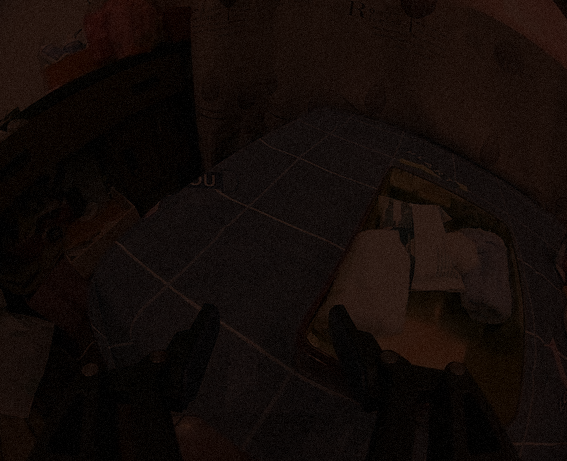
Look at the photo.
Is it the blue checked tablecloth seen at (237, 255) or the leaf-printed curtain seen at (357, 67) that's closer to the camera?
blue checked tablecloth
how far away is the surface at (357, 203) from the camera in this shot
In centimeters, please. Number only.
28.7
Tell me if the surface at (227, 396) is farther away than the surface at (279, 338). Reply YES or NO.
NO
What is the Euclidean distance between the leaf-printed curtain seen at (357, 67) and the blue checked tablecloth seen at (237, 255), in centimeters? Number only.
49.5
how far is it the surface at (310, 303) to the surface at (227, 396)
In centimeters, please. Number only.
9.7
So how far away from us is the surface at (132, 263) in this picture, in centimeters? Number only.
20.5
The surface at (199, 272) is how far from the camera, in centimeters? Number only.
20.5
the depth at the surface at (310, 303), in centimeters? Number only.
19.1
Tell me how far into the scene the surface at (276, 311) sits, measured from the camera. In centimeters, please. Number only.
18.3
